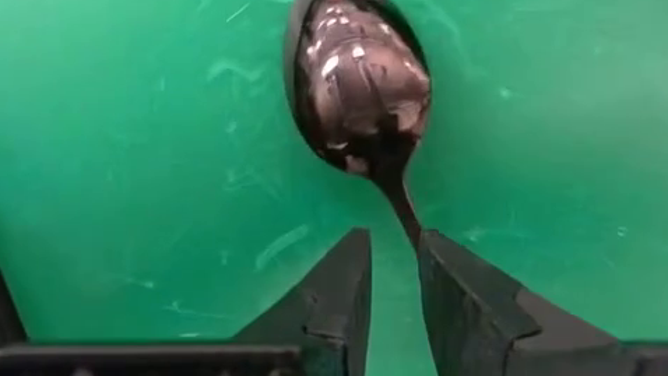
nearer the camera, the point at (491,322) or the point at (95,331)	point at (491,322)
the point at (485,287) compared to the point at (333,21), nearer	point at (485,287)
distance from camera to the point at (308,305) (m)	0.069
